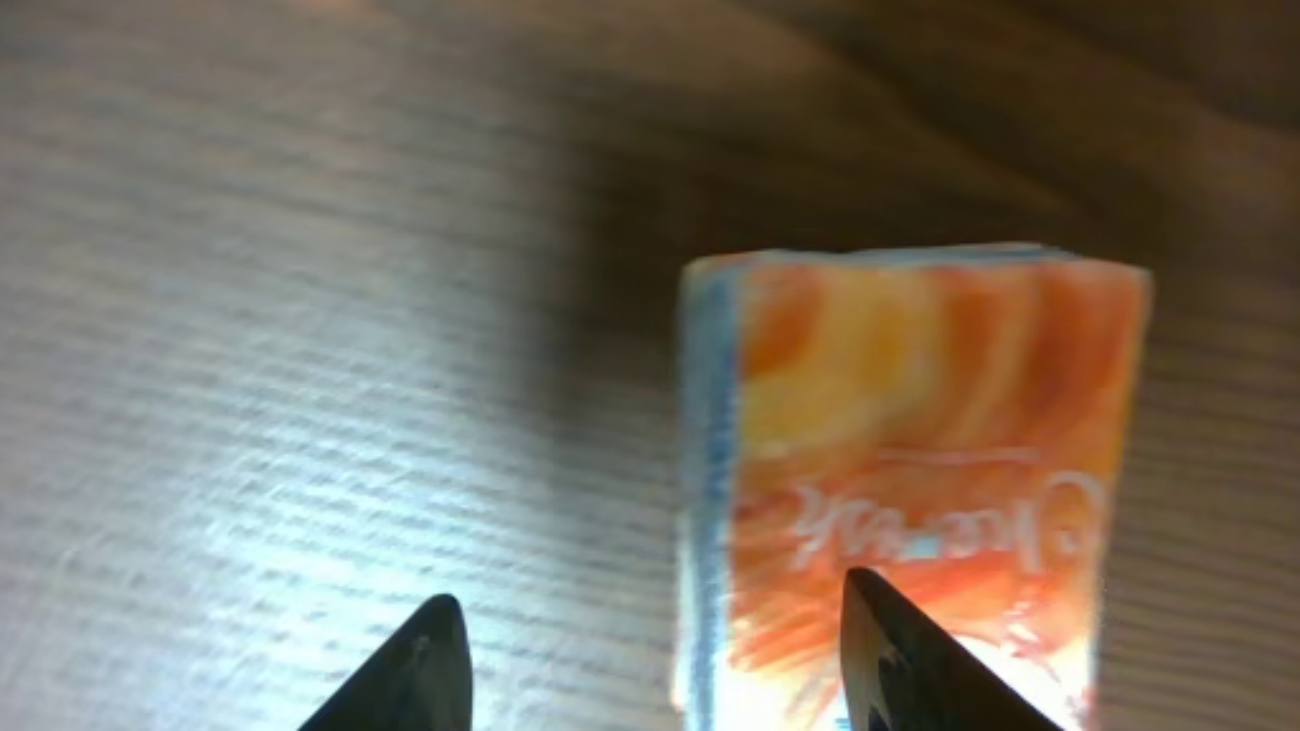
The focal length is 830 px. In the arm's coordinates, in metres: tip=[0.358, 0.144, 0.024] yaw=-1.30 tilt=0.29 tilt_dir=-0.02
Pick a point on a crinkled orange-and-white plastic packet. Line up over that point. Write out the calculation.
Crinkled orange-and-white plastic packet: pixel (907, 374)
Where the gripper would land: (608, 543)
Error right in the picture ≈ 0.037 m
Error up in the picture ≈ 0.030 m
Picture right, in the arm's axes = (cos(yaw), sin(yaw)) = (cos(-1.30), sin(-1.30)) = (0.267, -0.964)
Picture up, in the arm's axes = (-sin(yaw), cos(yaw)) = (0.964, 0.267)
Move = error right · picture right + error up · picture up = 0.037 · (0.267, -0.964) + 0.030 · (0.964, 0.267) = (0.039, -0.028) m
Target = tip + move = (0.358, 0.144) + (0.039, -0.028) = (0.397, 0.116) m
Length of the move = √(0.039² + (-0.028)²) = 0.048 m
Already lined up (within 0.02 m)? 0.048 ≥ 0.02, so no
